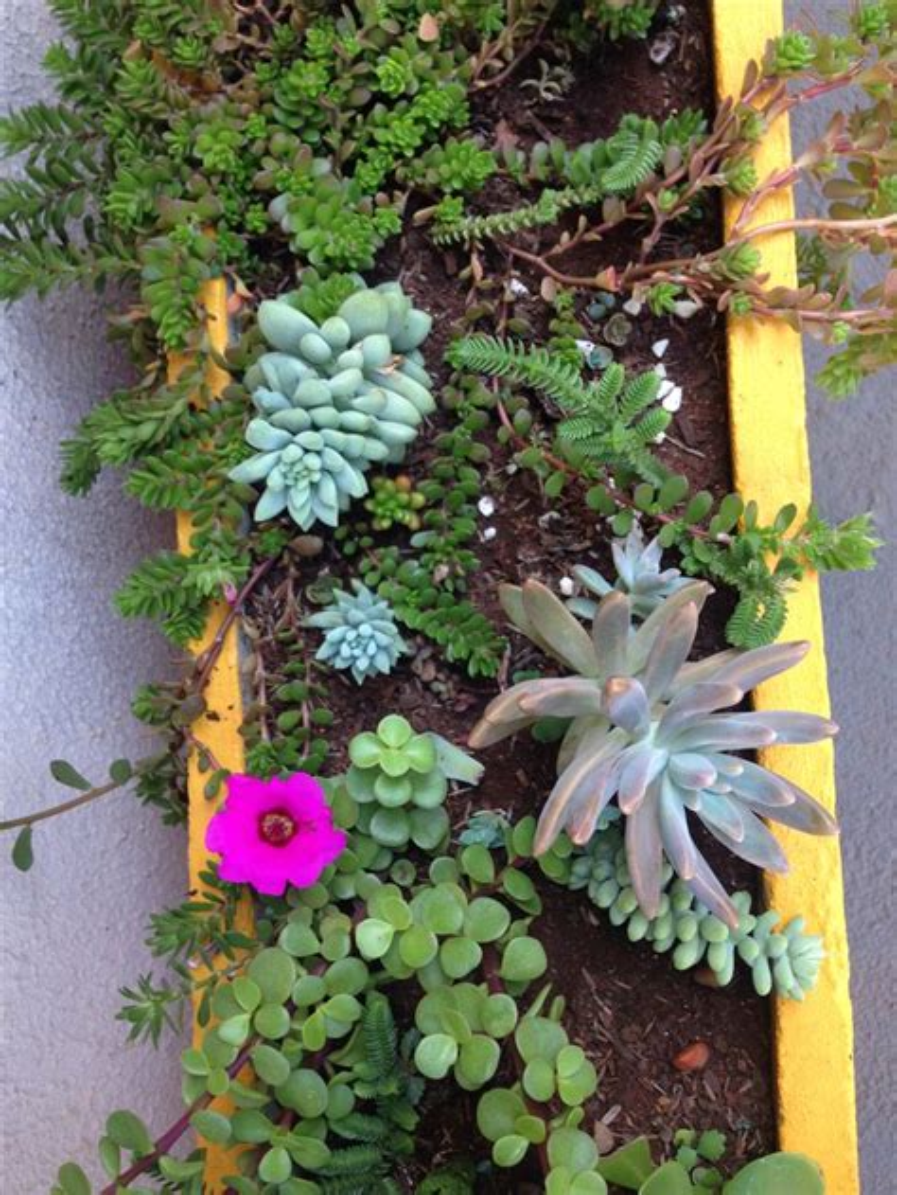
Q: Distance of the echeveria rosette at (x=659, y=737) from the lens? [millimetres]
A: 495 millimetres.
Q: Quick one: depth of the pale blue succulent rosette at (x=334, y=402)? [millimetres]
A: 518 millimetres.
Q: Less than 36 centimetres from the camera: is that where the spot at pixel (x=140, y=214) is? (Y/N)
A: N.
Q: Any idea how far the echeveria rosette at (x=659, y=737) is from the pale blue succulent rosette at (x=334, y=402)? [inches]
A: 5.4 inches.
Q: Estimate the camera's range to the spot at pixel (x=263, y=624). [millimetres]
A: 545 millimetres.
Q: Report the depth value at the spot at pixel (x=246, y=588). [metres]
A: 0.540 metres.
